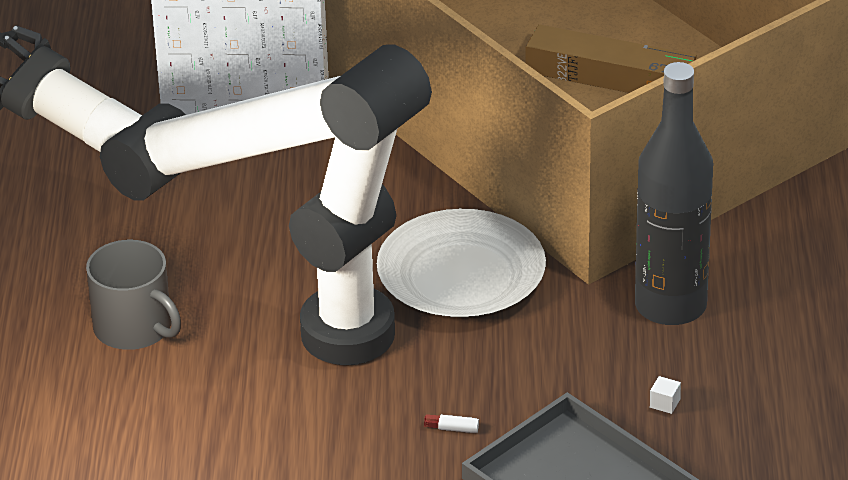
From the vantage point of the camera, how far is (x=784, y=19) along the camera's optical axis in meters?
3.475

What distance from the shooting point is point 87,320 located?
3.458 meters

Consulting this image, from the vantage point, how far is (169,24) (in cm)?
361.1

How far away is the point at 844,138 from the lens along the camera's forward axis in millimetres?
3647

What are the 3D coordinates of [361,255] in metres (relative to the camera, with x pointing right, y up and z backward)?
(-0.063, -0.016, -3.332)

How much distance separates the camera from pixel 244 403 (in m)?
3.352

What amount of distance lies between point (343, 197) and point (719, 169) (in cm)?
47.8

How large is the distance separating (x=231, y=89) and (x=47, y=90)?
231 mm

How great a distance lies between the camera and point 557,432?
3.304m

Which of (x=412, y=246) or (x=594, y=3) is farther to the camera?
(x=594, y=3)

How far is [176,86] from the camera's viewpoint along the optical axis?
366.5 cm

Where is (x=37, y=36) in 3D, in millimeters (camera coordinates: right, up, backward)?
(-422, 222, -3590)

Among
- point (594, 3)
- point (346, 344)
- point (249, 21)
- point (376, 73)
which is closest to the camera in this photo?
point (376, 73)

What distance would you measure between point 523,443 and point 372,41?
1.894 ft

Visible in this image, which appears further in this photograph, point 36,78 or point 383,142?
point 36,78

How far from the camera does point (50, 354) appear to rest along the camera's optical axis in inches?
134.54

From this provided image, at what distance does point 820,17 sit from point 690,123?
0.283m
